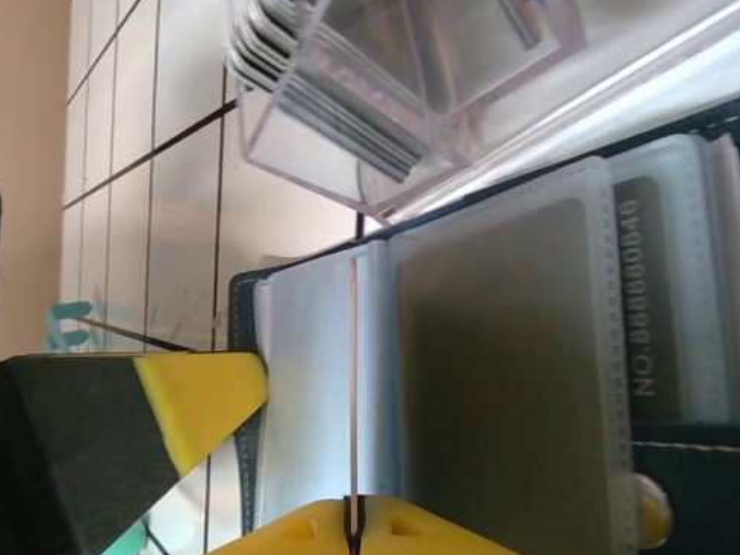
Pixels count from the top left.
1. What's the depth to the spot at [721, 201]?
approx. 8.3 centimetres
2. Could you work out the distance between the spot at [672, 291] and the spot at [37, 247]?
approx. 66.2 centimetres
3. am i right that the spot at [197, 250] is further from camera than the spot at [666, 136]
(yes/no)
yes
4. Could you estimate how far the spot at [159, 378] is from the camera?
approx. 15.8 centimetres
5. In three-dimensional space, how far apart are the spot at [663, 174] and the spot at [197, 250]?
approx. 20.6 centimetres
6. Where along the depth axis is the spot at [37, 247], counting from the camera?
approx. 61.6 centimetres
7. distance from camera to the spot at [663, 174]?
approx. 8.9 centimetres
